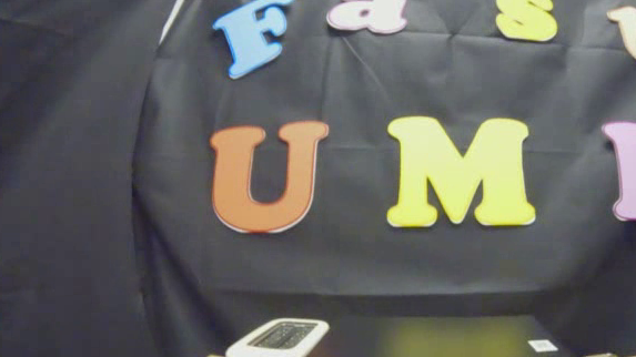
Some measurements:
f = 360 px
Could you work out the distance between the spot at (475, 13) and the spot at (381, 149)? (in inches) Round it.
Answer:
23 inches
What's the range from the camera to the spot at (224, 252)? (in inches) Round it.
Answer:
35 inches
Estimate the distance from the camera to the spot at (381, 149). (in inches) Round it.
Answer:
35 inches
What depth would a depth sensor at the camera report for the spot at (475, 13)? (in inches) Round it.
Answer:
36 inches
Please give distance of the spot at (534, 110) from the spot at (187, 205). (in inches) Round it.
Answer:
38 inches
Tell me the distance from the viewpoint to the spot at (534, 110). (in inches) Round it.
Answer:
32 inches
